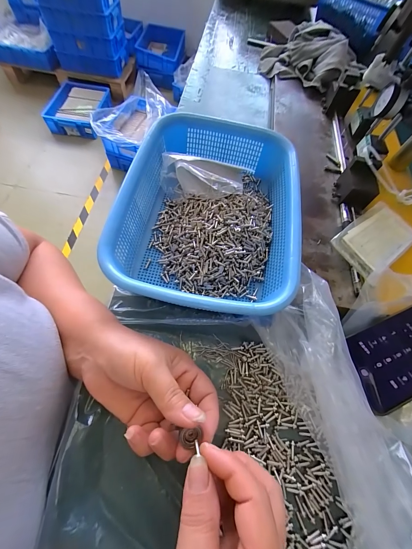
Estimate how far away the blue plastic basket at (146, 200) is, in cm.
30.5
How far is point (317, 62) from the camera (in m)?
0.49
